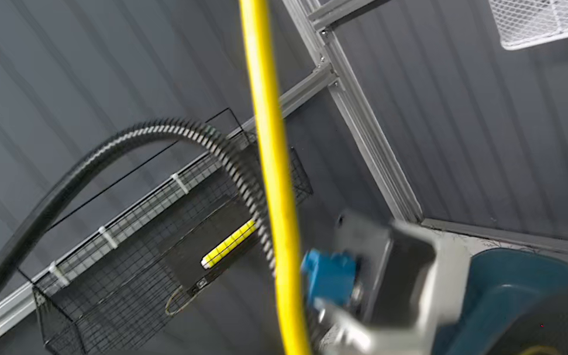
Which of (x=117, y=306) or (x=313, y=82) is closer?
(x=117, y=306)

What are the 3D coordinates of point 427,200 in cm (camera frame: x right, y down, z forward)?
(32.1, 4.7, 84.5)

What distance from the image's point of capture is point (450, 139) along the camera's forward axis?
68.0 centimetres

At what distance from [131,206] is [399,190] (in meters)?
0.54

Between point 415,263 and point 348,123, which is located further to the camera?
point 348,123

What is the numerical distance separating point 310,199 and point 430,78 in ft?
1.02

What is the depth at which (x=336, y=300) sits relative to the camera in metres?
0.13

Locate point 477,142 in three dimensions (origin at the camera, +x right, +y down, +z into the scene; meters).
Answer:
(0.331, -0.056, 0.636)

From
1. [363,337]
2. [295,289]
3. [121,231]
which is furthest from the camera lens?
[121,231]

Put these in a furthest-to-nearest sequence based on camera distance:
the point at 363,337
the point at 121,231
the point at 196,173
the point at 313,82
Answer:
the point at 313,82, the point at 196,173, the point at 121,231, the point at 363,337

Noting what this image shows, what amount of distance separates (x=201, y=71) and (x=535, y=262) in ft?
1.93

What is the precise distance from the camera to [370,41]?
695 mm

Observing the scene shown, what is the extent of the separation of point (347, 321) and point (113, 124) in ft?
1.91

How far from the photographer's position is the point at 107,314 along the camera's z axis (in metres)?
0.63

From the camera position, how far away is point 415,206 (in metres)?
0.88

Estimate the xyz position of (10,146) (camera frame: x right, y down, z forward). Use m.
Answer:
(-0.361, -0.040, 0.578)

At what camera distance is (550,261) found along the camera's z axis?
488 mm

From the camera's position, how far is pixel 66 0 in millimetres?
599

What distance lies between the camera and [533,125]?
53.1 centimetres

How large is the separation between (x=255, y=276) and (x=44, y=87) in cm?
42.8

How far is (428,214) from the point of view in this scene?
87.1 cm

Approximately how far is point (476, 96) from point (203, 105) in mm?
447

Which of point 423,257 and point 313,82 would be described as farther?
point 313,82
